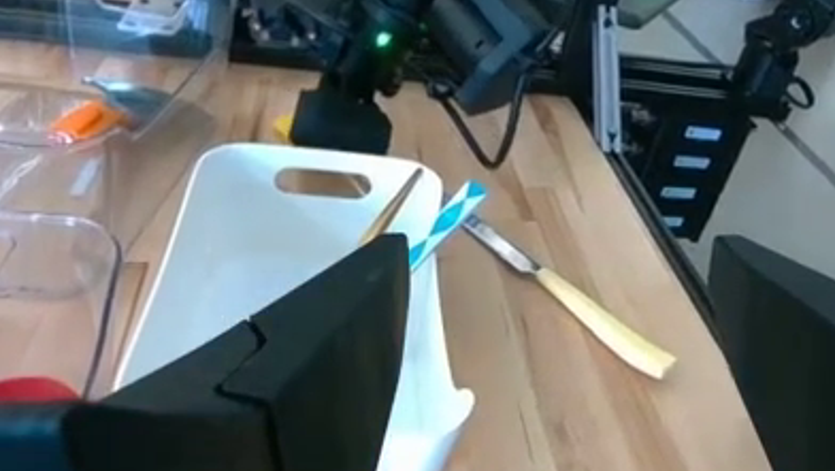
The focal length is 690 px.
**Question:** How far left or right, up or down, and forward or back must the fingertips move to reach the wooden handle at pixel (648, 359)?
1. left by 0.08 m; down by 0.21 m; forward by 0.26 m
2. right by 0.08 m; up by 0.21 m; forward by 0.26 m
3. right by 0.08 m; down by 0.21 m; forward by 0.26 m
4. left by 0.08 m; up by 0.21 m; forward by 0.26 m
**Answer:** 3.

**Question:** Which way should I jog the tool to line it up with the white tray at pixel (260, 235), left or right?
1. right
2. left
**Answer:** 2.

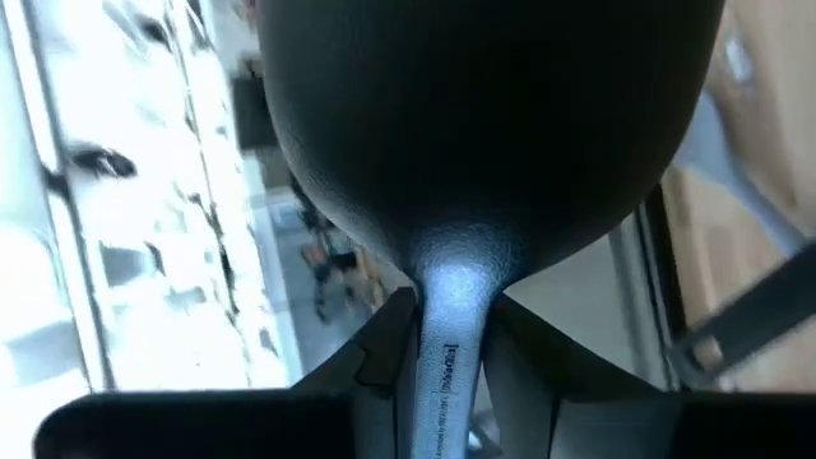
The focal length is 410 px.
**Question:** How far left or right, up or down, and forward or back must the fingertips move to reach the black ladle at pixel (480, 116)?
1. right by 0.00 m; down by 0.05 m; back by 0.03 m
2. right by 0.00 m; up by 0.05 m; back by 0.03 m
**Answer:** 2.

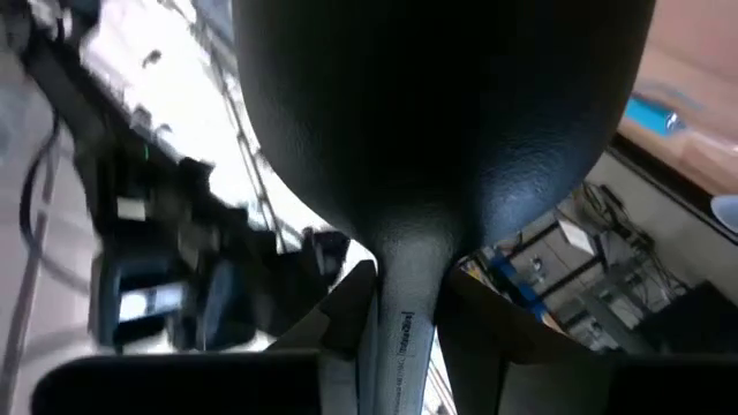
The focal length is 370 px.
**Question:** How far left or right, up or down, and forward or back must the fingertips move to reach the black ladle at pixel (434, 107)?
1. right by 0.00 m; up by 0.05 m; back by 0.03 m
2. right by 0.00 m; down by 0.05 m; back by 0.03 m
**Answer:** 1.

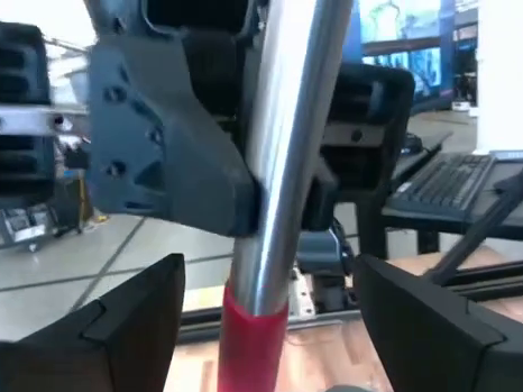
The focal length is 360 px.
**Question:** How far left or right, up or down, and forward or back must the fingertips move to reach the metal shaft at pixel (305, 29)?
1. right by 0.00 m; up by 0.06 m; back by 0.02 m
2. right by 0.00 m; down by 0.06 m; back by 0.02 m
**Answer:** 1.

